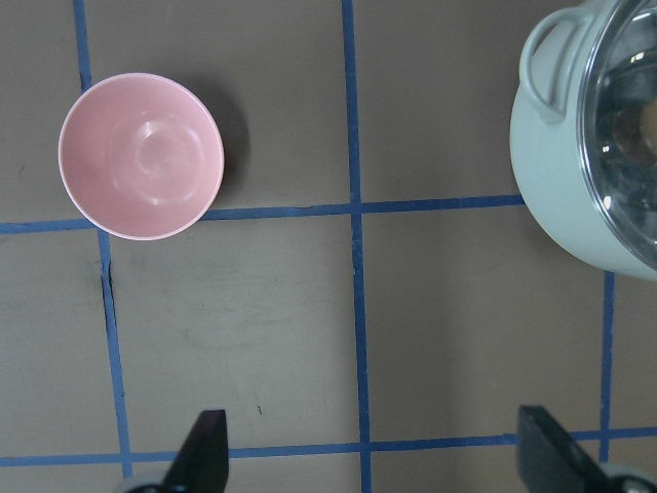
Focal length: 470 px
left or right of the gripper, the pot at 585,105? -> Right
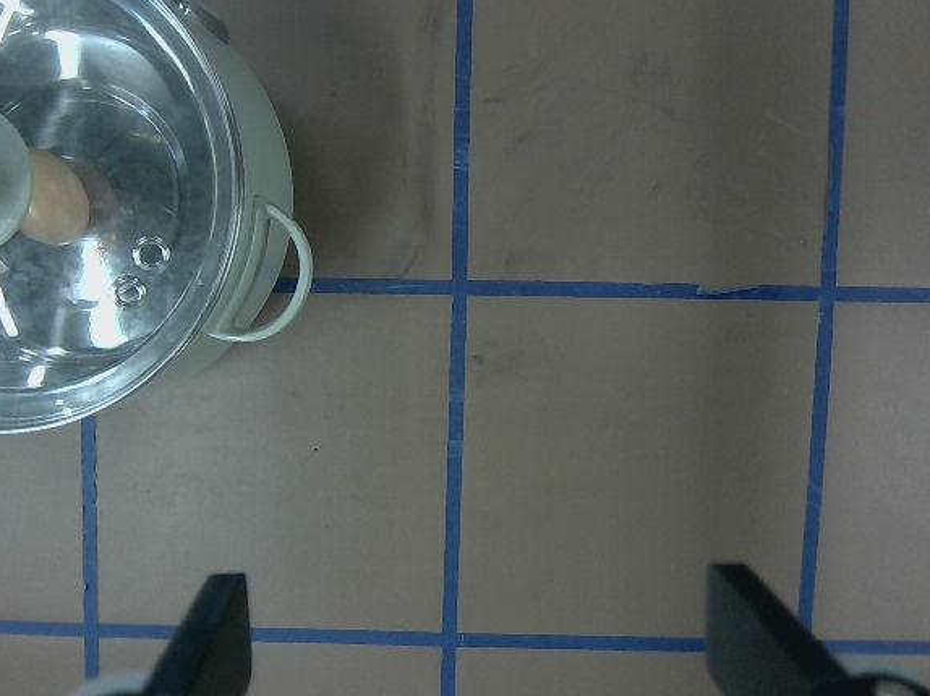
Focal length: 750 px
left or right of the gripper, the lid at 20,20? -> Left
